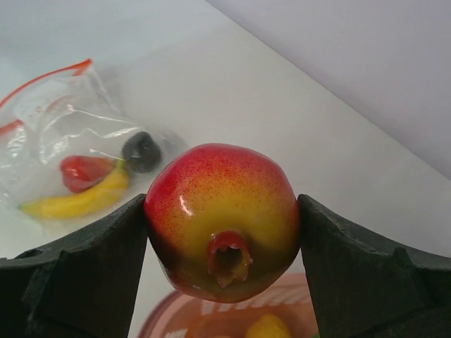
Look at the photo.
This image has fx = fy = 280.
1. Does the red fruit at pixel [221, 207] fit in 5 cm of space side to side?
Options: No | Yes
No
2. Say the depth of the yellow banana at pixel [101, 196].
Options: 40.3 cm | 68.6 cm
40.3 cm
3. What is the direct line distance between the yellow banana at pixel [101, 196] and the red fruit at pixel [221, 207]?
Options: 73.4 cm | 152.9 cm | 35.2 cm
35.2 cm
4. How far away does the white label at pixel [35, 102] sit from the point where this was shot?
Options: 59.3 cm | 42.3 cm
42.3 cm
